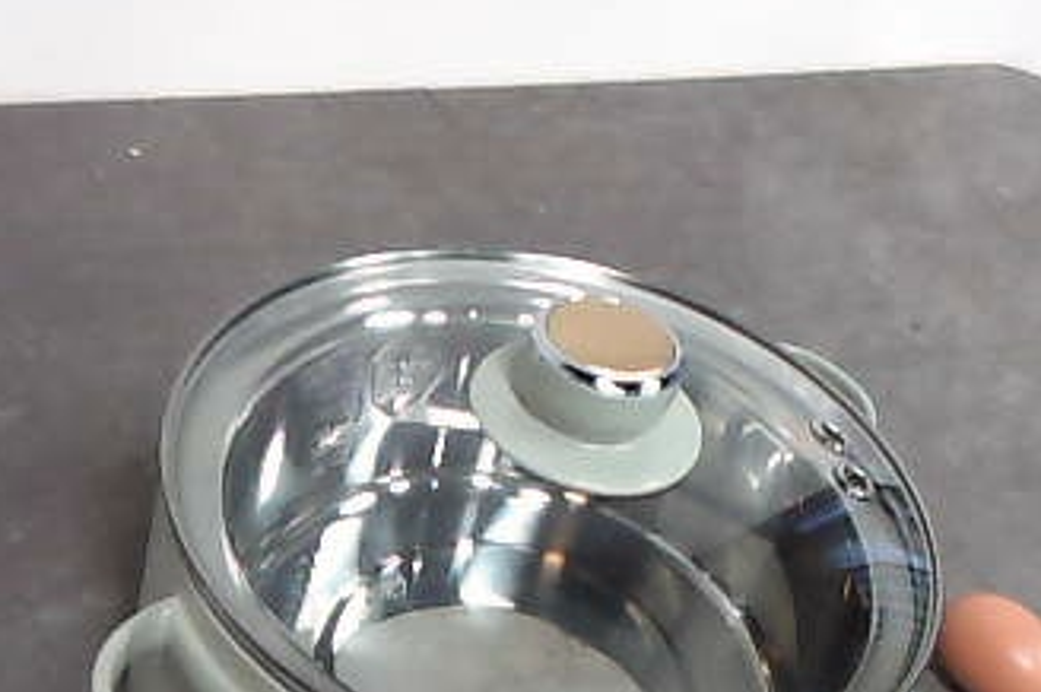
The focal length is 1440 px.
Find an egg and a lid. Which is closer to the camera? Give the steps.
Egg: at (994, 645), depth ~ 59.5 cm
Lid: at (607, 604), depth ~ 53.9 cm
Comparison: 53.9 < 59.5
Closer: lid
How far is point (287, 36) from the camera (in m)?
0.827
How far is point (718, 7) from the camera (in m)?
0.981
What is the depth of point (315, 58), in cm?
84.8
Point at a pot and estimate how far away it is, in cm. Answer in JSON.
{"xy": [537, 557], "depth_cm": 53.8}
